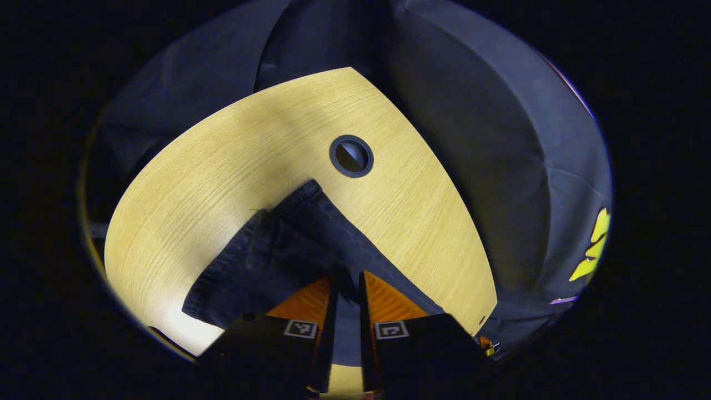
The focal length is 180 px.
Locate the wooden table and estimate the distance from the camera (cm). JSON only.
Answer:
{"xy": [222, 166], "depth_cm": 12.7}

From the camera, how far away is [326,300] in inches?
3.64

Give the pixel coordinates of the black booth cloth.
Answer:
(500,139)

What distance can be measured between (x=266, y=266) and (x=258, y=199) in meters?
0.068

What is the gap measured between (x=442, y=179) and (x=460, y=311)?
0.353 metres

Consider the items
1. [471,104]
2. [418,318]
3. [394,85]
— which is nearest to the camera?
[418,318]

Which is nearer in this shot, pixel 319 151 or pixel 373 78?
pixel 319 151

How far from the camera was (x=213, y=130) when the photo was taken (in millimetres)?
121

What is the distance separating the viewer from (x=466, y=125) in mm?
210

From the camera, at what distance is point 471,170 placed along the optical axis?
0.882 ft

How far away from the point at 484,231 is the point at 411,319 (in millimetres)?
422

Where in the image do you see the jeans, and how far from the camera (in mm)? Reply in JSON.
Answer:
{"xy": [289, 255], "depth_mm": 141}

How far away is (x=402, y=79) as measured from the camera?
21.2cm

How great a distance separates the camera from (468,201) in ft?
1.081

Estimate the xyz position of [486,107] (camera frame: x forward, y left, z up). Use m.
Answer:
(0.161, -0.188, 0.157)

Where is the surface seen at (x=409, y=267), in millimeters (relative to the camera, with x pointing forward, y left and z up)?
(219, -75, -96)

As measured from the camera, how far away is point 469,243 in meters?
0.325

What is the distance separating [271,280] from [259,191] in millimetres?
90

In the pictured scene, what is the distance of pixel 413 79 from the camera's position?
0.655ft

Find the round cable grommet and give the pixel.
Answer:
[351,156]

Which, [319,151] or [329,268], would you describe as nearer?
[329,268]
